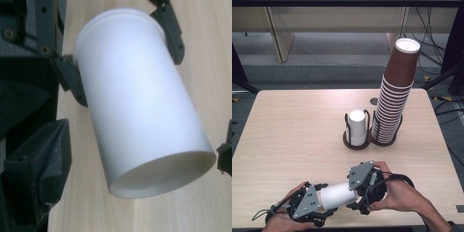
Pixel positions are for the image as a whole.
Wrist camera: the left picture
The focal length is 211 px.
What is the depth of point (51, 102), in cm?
30.6
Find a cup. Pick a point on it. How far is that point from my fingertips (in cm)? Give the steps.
Where the fingertips would meet: pixel (144, 128), depth ~ 11.2 cm
Cup: pixel (141, 111), depth ~ 9.7 cm
Ahead = object depth - fingertip depth = 9.7 - 11.2 = -1.5 cm
Right of the fingertips ~ -0.3 cm
Down from the fingertips ~ -0.8 cm
Distance = sqrt(ahead**2 + right**2 + down**2) = sqrt((-1.5)**2 + (-0.3)**2 + (-0.8)**2) = 1.7 cm
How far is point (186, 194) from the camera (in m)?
0.193
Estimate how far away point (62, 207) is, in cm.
17.8
